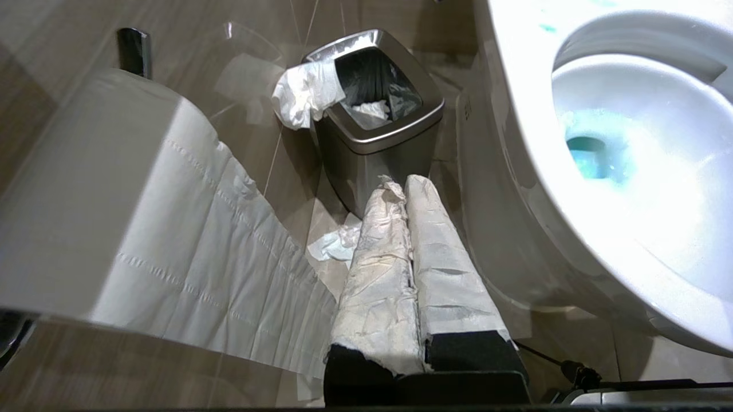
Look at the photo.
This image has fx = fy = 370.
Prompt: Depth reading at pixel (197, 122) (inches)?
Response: 7.1 in

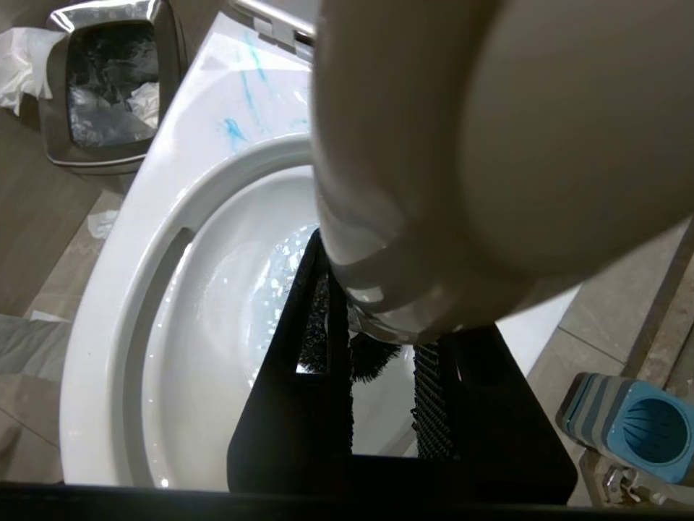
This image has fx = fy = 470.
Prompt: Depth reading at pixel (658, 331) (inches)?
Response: 28.4 in

